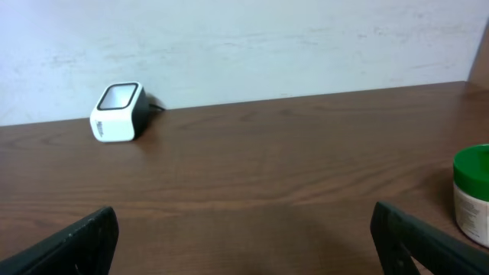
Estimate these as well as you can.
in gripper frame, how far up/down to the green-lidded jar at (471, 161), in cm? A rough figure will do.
Down 5 cm
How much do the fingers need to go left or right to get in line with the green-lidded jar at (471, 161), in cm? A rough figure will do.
Right 22 cm
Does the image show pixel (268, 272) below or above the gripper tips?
Below
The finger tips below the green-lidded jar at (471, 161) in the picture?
Yes
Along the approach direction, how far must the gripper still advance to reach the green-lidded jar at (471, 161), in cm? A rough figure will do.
14 cm
